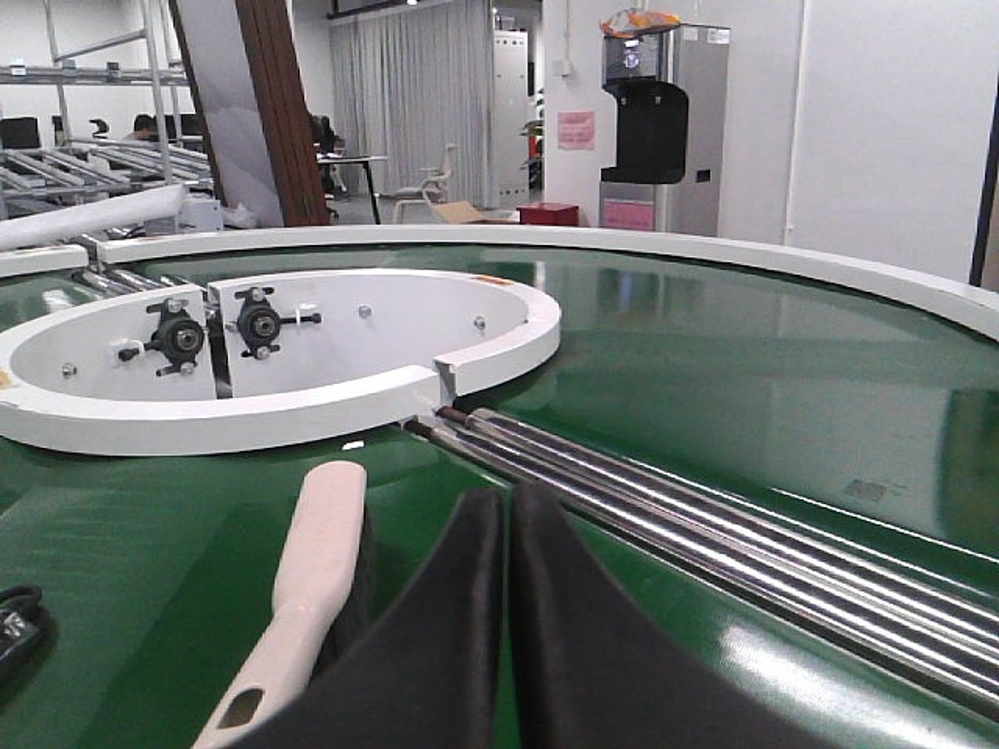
Should the TCP slide left or right to align with the rollers seen at [703, 517]?
right
Should the TCP slide left or right to align with the broom seen at [314, 546]?
left
What forward advance puts the fingertips level with the broom seen at [314, 546]? Use metres.
0.223 metres
How much more forward travel do the fingers need to be level with the rollers seen at [703, 517]? Use metres.
0.338 metres
